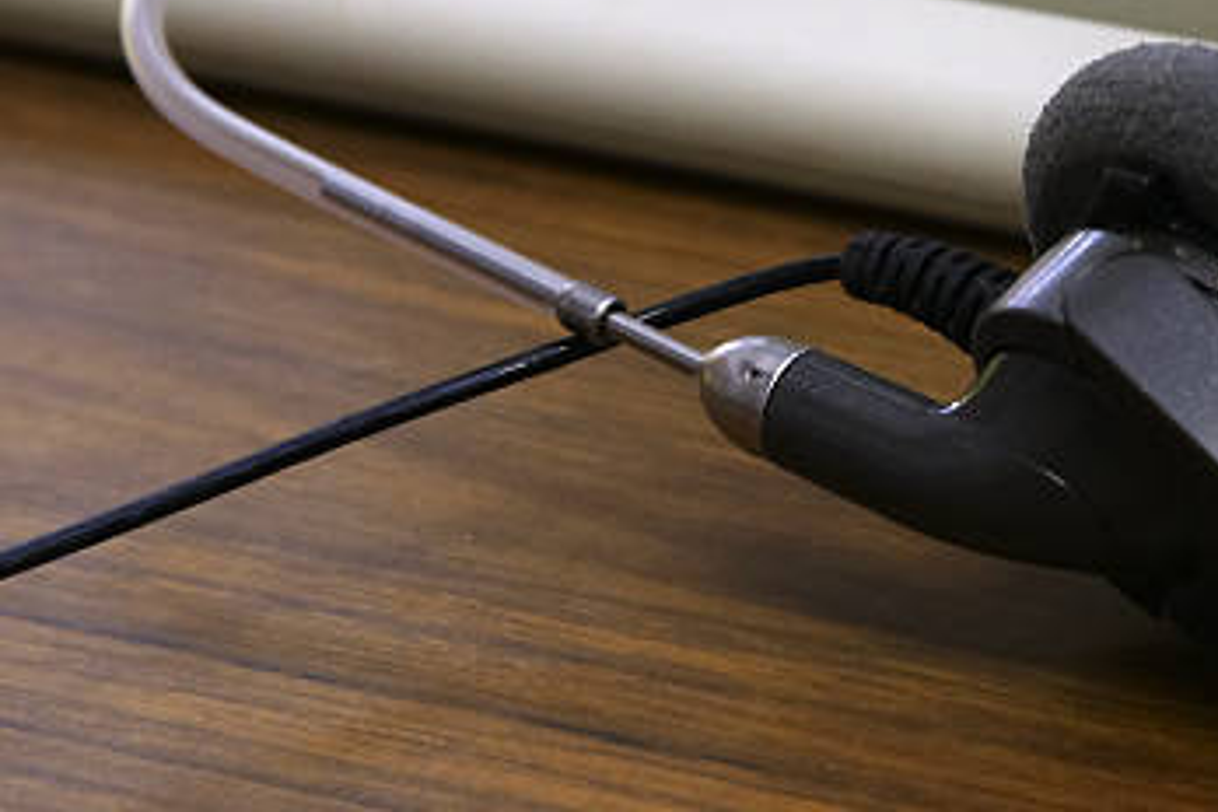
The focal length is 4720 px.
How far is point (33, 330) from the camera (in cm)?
48.5
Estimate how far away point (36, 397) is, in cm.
47.4
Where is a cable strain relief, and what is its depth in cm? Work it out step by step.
Pixel: (922, 281)
Edge pixels: (841, 257), (995, 299)
Size in pixels = √((995 - 841)² + (299 - 257)²) = 160 px
Physical size ≈ 1.5 cm
Distance from the camera = focal length · physical size / size in pixels = 4720 · 1.5 / 160 = 44.2 cm
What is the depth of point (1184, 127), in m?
0.410
